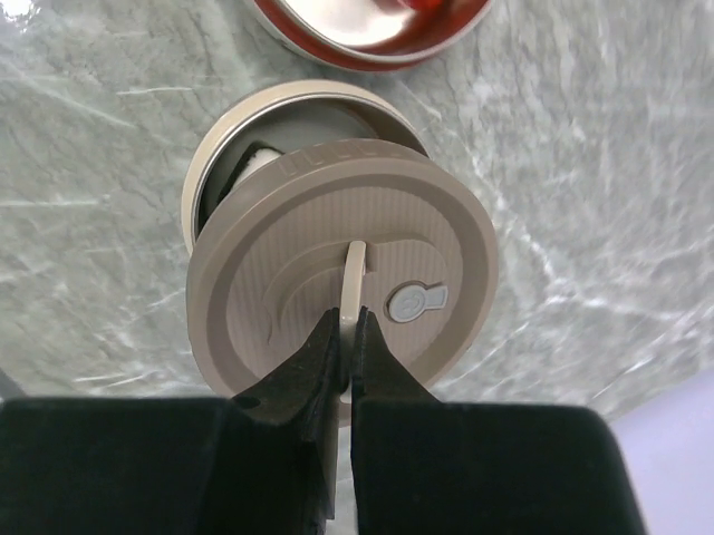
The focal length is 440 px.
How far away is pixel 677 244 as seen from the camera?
1.150 ft

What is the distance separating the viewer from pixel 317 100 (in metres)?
0.172

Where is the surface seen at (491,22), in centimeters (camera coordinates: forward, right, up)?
(23.2, 6.7, 12.9)

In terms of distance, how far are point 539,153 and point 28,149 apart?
270 millimetres

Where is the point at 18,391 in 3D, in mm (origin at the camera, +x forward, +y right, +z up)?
(229, -183, -67)

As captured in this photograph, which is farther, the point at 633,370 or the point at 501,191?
the point at 633,370

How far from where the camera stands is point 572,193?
29.5cm

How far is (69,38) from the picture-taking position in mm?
179

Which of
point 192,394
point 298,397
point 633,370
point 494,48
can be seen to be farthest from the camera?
point 633,370

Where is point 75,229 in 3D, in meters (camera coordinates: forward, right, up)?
(0.207, -0.138, 0.017)

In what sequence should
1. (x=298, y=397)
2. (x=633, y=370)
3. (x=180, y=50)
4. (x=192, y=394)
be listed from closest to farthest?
(x=298, y=397) → (x=180, y=50) → (x=192, y=394) → (x=633, y=370)

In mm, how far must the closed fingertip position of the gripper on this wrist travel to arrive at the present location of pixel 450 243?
46

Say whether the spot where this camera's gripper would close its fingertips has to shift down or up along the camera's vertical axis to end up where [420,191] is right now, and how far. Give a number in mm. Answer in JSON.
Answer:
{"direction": "up", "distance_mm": 43}

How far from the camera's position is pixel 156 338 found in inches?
9.53

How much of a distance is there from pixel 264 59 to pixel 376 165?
0.112 m

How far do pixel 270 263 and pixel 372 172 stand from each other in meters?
0.043

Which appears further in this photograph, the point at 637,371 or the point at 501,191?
the point at 637,371

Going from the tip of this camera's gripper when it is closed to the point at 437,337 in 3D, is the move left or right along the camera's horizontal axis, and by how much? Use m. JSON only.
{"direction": "right", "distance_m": 0.035}

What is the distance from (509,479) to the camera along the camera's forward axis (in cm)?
3.0

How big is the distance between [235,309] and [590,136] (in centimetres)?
25.2

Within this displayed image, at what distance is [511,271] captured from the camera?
12.00 inches

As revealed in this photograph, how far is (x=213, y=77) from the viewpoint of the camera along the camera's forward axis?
0.659 feet

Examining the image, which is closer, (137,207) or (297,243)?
(297,243)

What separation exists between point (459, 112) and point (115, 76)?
17.1cm

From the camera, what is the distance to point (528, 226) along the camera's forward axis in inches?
11.57

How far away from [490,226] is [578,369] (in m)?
0.277

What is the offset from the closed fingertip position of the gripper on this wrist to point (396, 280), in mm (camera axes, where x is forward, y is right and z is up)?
(7, 16, 13)
